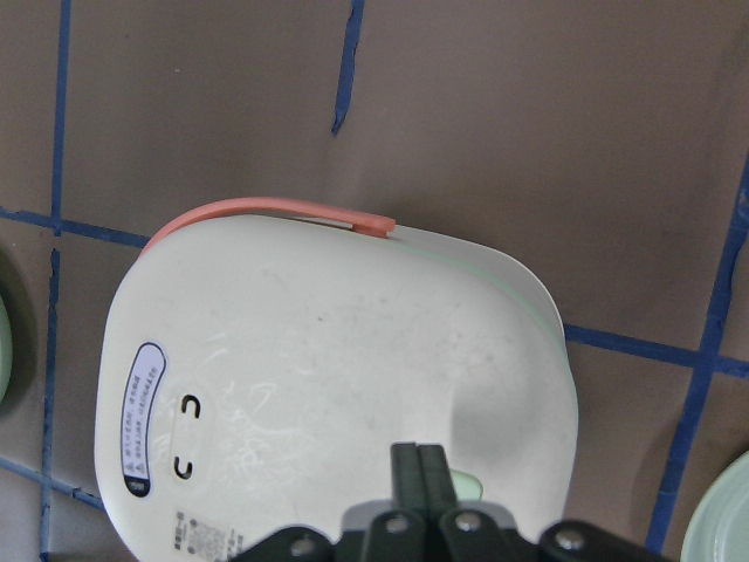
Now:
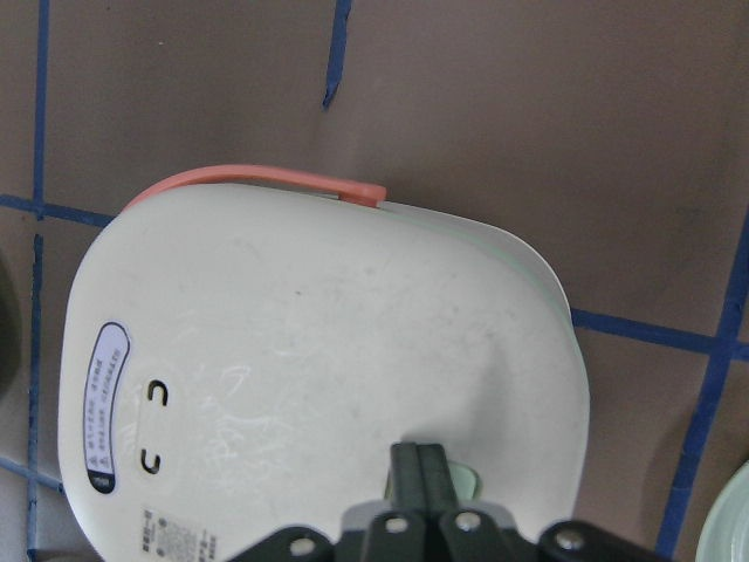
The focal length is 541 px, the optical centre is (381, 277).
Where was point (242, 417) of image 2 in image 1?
[269, 428]
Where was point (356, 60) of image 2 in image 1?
[363, 89]
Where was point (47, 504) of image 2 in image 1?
[60, 508]
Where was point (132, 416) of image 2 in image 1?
[167, 427]
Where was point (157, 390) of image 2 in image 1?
[190, 404]
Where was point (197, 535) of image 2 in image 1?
[225, 534]
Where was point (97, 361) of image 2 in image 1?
[135, 377]
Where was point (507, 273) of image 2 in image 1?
[504, 302]
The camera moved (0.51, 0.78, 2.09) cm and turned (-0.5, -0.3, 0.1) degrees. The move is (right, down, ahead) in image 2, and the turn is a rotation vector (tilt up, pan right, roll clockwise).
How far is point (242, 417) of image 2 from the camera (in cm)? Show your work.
Same point in image 1: (269, 428)
Lens distortion: small
With the camera's turn undone = (269, 428) rotated by (0.5, 0.3, -0.1) degrees = (272, 423)
Shift in x = 272 − 242 = 30 px
Pixels from centre = 272 − 381 = -109 px
Depth = (focal length × move right − pixels from centre × move ahead) / shift = (541 × 0.51 − (-109) × 2.09) / 30 = (275.91 − (-227.81)) / 30 = 503.72 / 30 = 16.8 cm
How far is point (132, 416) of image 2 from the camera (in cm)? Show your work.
Same point in image 1: (167, 427)
Lens distortion: small
With the camera's turn undone = (167, 427) rotated by (0.5, 0.3, -0.1) degrees = (171, 422)
Shift in x = 171 − 132 = 39 px
Pixels from centre = 171 − 381 = -210 px
Depth = (focal length × move right − pixels from centre × move ahead) / shift = (541 × 0.51 − (-210) × 2.09) / 39 = (275.91 − (-438.9)) / 39 = 714.81 / 39 = 18.3 cm
